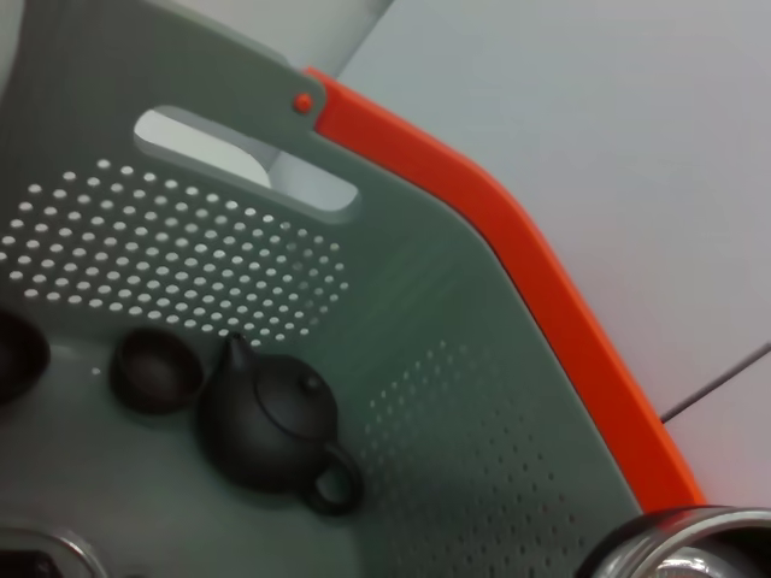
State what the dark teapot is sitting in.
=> a grey-green basket with holes
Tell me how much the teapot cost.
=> I can't tell the teapot's price from a photo.
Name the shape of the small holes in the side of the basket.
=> round
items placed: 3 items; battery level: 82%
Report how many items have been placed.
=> 3 items
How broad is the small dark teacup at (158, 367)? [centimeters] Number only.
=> 4.6
